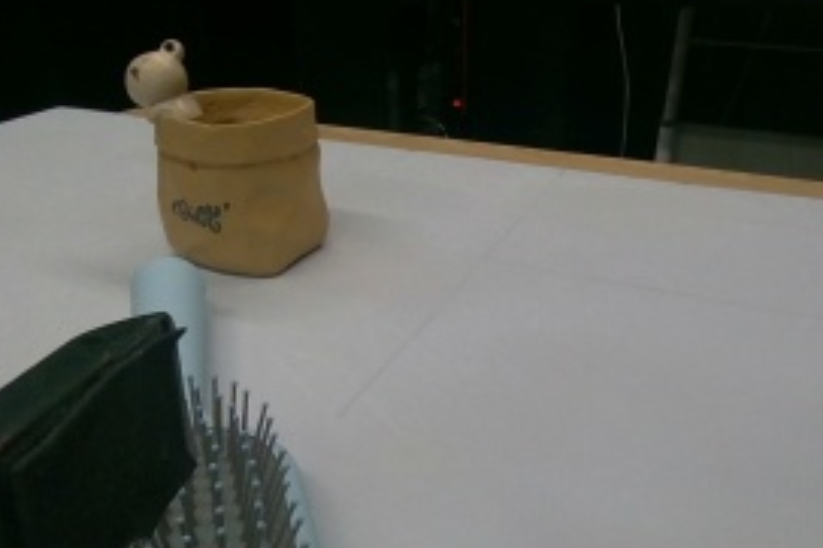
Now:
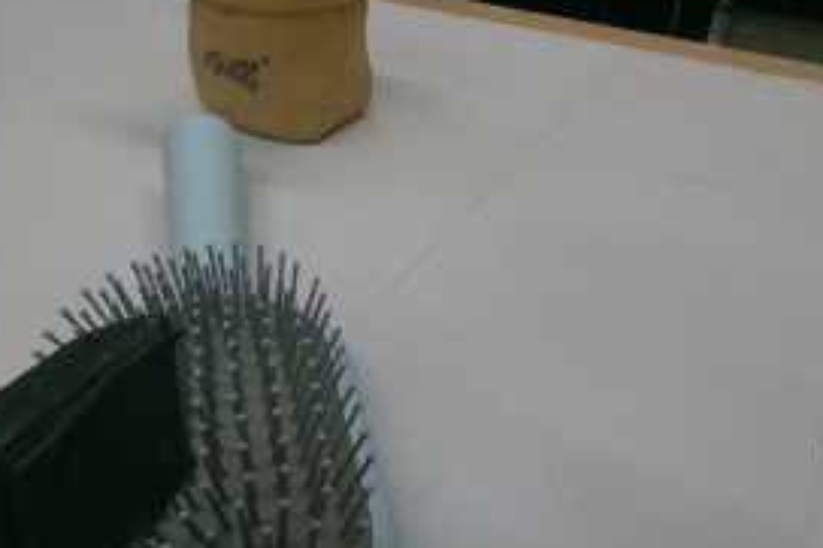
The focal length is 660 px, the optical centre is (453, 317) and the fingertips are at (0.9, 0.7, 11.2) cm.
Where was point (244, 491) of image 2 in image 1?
out of view
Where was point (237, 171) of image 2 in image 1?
[200, 307]
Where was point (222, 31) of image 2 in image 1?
[187, 183]
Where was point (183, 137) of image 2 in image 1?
[149, 279]
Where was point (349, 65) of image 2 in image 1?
[305, 205]
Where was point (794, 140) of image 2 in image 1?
[719, 244]
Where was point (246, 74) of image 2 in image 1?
[210, 218]
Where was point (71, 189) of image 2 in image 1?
[44, 333]
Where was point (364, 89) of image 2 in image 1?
[320, 225]
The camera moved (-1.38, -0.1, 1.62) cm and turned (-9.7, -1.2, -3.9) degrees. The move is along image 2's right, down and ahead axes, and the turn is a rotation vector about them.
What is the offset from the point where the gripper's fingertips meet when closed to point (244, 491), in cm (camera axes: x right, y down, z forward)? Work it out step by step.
In image 1: out of view, so can't triangulate
Depth ≈ 10.7 cm
Right of the camera = (x - centre x) × depth / focal length = (244 - 453) × 10.7 / 660 = -3.4 cm
Down from the camera = (y - centre y) × depth / focal length = (491 - 317) × 10.7 / 660 = 2.8 cm
Offset = (right, down, depth) - fingertips = (-3.4, 2.8, 10.7) - (0.9, 0.7, 11.2) = (-4.3, 2.1, -0.5) cm
Would closing now pinch that exact spot? no
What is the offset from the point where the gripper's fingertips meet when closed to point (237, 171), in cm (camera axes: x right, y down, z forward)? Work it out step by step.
In image 1: (200, 307)
Lens distortion: small
With the camera's turn undone = (200, 307) rotated by (9.7, 1.2, 3.9) degrees = (216, 177)
Parallax in x = 216 - 237 = -21 px
Pixels from centre = 216 - 453 = -237 px
Depth = (focal length × move right - pixels from centre × move ahead) / parallax = (660 × (-1.38) - (-237) × 1.62) / (-21) = (-910.8 - (-383.94)) / (-21) = -526.86 / (-21) = 25.1 cm
Right of the camera = (x - centre x) × depth / focal length = (237 - 453) × 25.1 / 660 = -8.2 cm
Down from the camera = (y - centre y) × depth / focal length = (171 - 317) × 25.1 / 660 = -5.6 cm
Offset = (right, down, depth) - fingertips = (-8.2, -5.6, 25.1) - (0.9, 0.7, 11.2) = (-9.1, -6.3, 13.9) cm
Would closing now pinch that exact spot? no
